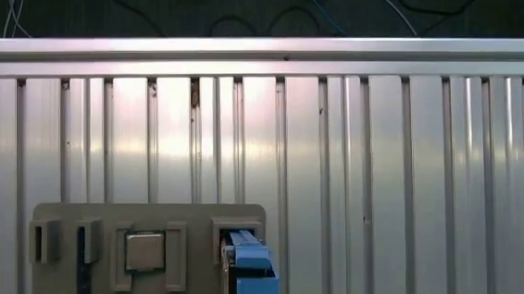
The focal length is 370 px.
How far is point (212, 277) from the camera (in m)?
0.326
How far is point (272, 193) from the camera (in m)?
0.340
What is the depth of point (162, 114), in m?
0.339
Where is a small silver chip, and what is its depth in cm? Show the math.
Location: (145, 251)
Edges: (145, 232), (145, 271)
Size in pixels = 271 - 232 = 39 px
Physical size ≈ 3.4 cm
Distance from the camera = focal length · physical size / size in pixels = 370 · 3.4 / 39 = 32.3 cm
